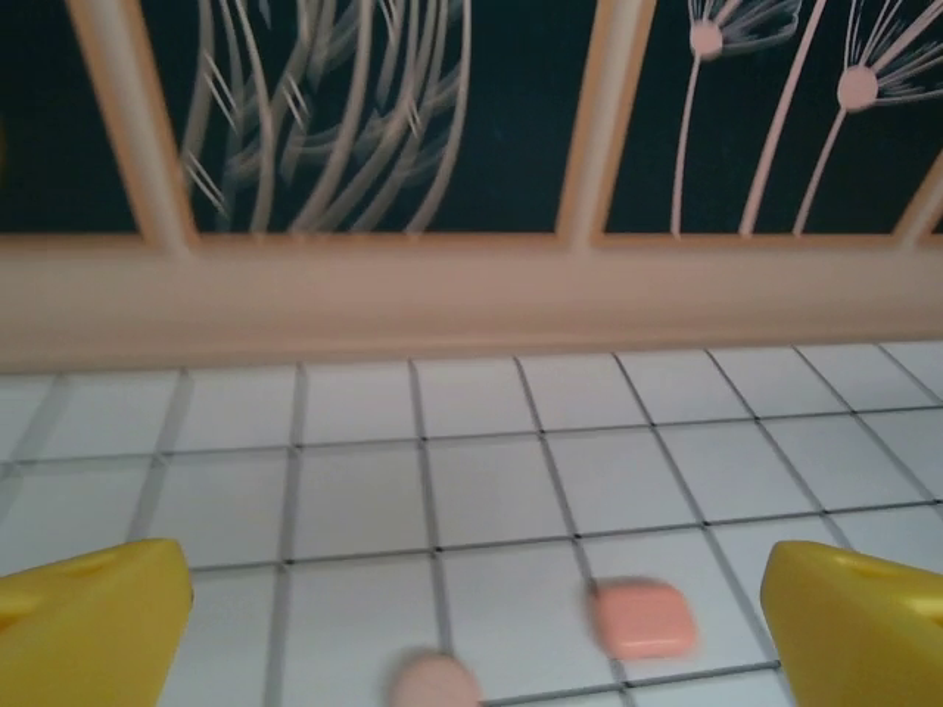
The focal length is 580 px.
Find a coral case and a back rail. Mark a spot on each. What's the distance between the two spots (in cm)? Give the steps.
Coral case: at (643, 616), depth: about 35.1 cm
Back rail: at (442, 302), depth: about 55.4 cm
Difference in the image plane: about 24.6 cm
Depth difference = 55.4 - 35.1 = 20.3 cm
Total distance = sqrt(difference in the image plane^2 + depth difference^2) = sqrt(24.6^2 + 20.3^2) = 31.9 cm
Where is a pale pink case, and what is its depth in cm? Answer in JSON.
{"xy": [433, 684], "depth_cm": 31.4}
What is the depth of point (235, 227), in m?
0.479
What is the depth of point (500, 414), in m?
0.503
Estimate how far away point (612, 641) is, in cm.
34.2
